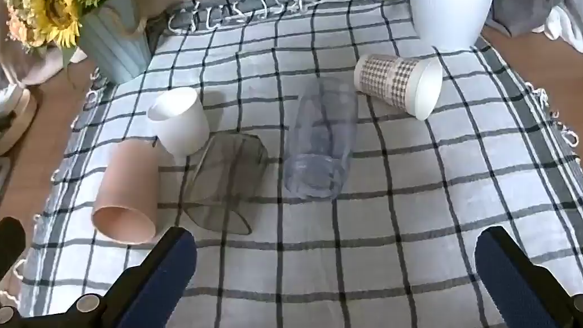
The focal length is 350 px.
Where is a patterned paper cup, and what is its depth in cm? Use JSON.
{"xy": [408, 85], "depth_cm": 38.2}
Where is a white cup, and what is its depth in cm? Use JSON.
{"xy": [176, 118], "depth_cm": 36.4}
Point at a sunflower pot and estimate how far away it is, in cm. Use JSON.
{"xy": [114, 36], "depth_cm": 46.9}
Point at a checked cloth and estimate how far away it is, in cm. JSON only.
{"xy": [358, 296], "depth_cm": 28.7}
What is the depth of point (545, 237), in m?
0.30
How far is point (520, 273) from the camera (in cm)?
7.3
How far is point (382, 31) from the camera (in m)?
0.55
